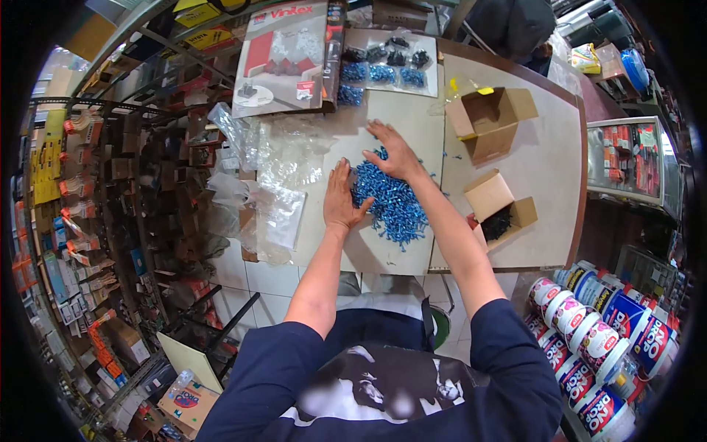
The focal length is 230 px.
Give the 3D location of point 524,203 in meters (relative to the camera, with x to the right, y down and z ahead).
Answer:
(0.416, -0.041, 0.442)

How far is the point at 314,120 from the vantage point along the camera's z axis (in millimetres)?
499

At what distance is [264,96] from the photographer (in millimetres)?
400

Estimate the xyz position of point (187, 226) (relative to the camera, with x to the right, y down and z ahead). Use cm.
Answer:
(-122.8, 4.7, 132.2)

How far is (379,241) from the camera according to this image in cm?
56.7

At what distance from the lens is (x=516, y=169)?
0.504 meters

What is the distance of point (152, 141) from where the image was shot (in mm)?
1020

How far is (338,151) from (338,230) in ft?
0.618

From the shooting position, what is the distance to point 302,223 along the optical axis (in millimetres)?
566

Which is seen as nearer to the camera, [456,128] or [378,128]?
[456,128]

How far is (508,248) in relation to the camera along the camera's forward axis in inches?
22.31

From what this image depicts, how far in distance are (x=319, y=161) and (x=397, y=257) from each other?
31.1cm

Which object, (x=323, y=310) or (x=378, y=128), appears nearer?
(x=323, y=310)

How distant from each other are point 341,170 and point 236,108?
0.286 meters

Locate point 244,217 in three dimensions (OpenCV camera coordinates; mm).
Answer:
(-299, -7, 556)

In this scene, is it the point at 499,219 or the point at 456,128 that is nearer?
the point at 456,128

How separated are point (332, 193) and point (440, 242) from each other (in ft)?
0.857

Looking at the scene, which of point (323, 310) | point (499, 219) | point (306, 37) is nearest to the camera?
point (323, 310)

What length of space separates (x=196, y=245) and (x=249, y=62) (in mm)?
1442

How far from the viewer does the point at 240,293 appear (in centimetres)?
152.0

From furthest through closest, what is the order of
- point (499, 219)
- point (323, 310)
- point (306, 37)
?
point (499, 219) > point (306, 37) > point (323, 310)

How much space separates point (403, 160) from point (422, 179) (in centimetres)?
5.7

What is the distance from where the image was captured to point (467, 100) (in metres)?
0.506
